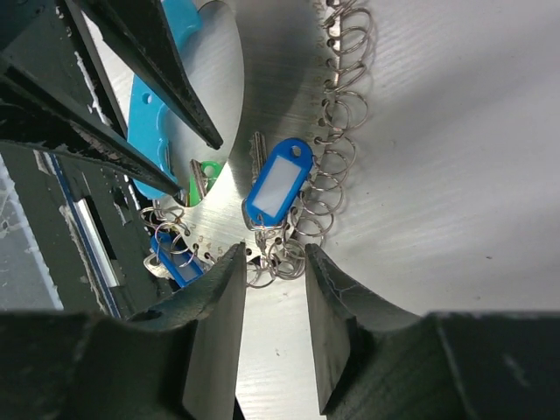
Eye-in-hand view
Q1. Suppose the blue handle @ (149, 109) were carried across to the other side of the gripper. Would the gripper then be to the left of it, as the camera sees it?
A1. yes

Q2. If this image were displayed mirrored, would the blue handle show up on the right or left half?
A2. right

